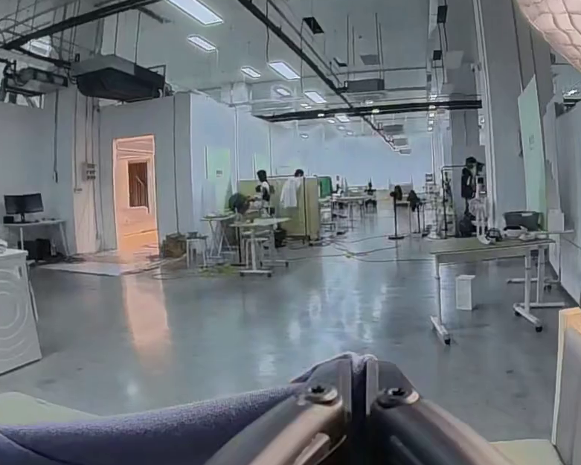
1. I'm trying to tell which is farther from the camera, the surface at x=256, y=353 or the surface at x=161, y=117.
The surface at x=161, y=117.
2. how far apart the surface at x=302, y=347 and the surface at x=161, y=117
About 5.25 m.
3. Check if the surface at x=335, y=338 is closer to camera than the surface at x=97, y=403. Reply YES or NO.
NO.
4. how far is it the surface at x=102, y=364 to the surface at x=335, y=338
About 1.91 m.
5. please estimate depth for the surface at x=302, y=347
About 3.44 m.
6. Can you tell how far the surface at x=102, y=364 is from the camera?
About 3.04 m.
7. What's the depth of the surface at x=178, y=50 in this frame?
About 7.10 m.
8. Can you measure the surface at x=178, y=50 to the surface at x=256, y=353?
About 5.92 m.
